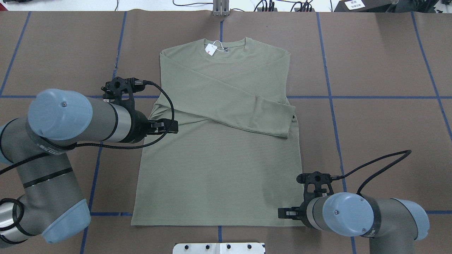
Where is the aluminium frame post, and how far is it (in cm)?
(220, 7), 99.1 cm
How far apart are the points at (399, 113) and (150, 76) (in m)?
0.92
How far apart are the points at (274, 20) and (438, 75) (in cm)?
65.9
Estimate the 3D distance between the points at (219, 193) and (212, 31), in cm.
63.7
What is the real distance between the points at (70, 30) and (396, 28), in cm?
133.3
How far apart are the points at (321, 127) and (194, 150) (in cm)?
44.6
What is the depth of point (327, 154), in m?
0.82
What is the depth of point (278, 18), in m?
1.03
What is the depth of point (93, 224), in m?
0.74
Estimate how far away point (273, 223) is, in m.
0.74
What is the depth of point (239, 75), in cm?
92.8
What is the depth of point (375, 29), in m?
1.02
